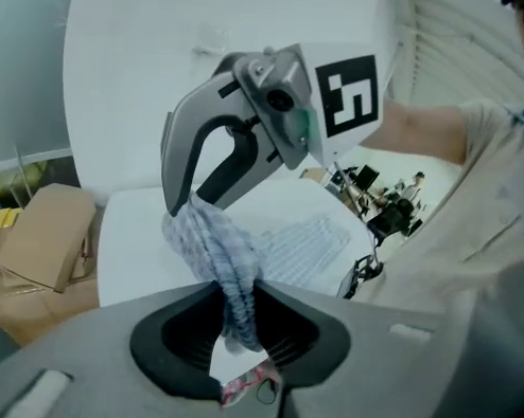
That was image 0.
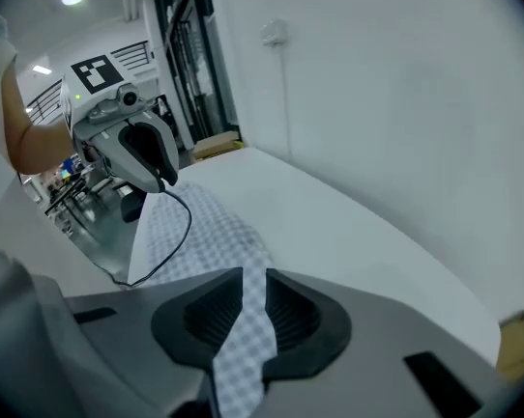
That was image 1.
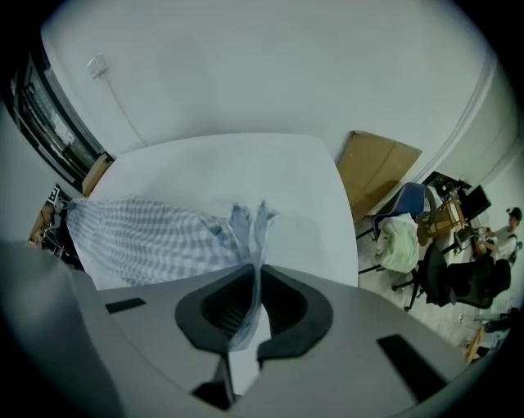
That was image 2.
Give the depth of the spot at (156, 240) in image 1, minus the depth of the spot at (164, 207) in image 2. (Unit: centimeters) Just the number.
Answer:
8.3
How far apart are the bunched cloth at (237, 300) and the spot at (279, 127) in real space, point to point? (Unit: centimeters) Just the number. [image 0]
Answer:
13.0
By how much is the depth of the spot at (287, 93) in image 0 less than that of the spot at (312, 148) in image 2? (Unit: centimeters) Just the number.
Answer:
23.3
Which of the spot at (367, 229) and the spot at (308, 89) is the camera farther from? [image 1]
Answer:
spot at (308, 89)
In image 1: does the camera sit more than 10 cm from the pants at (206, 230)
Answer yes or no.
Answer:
Yes.
